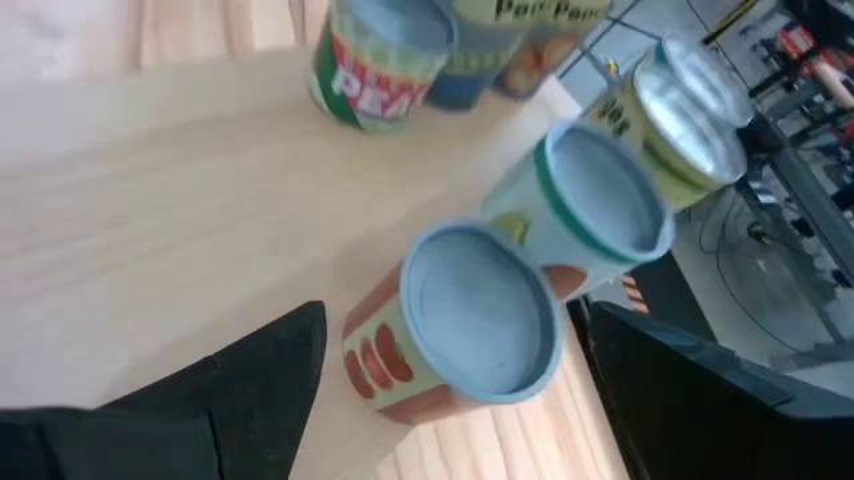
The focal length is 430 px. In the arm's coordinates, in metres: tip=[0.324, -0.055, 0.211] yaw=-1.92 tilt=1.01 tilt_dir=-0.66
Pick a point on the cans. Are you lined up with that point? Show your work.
Cans: pixel (466, 327)
Going straight down, the gripper lands at: (410, 353)
Error right in the picture ≈ 0.019 m
Error up in the picture ≈ 0.011 m
Picture right, in the arm's axes = (cos(yaw), sin(yaw)) = (cos(-1.92), sin(-1.92)) = (-0.342, -0.940)
Picture up, in the arm's axes = (-sin(yaw), cos(yaw)) = (0.940, -0.342)
Move = error right × picture right + error up × picture up = 0.019 × (-0.342, -0.940) + 0.011 × (0.940, -0.342) = (0.004, -0.022) m
Goal = tip + move = (0.324, -0.055) + (0.004, -0.022) = (0.328, -0.077) m
Distance to move = √(0.004² + (-0.022)²) = 0.022 m
Lined up (within 0.02 m)? 0.022 ≥ 0.02, so no
